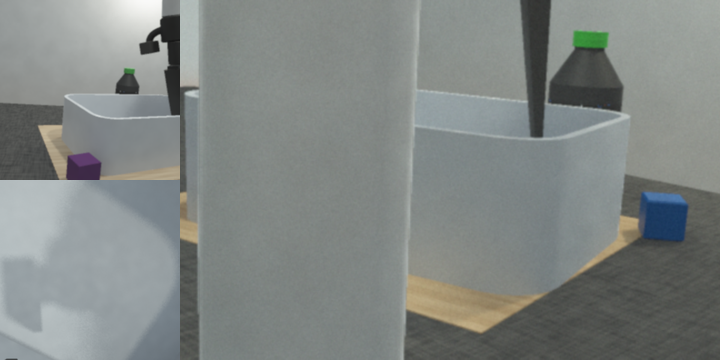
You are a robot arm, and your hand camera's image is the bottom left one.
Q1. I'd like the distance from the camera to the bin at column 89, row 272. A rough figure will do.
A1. 19 centimeters

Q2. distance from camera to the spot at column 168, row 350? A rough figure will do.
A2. 21 centimeters

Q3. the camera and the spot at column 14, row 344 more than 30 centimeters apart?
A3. nope

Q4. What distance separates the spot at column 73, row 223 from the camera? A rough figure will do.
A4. 18 centimeters

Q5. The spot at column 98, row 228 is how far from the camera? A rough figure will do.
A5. 18 centimeters

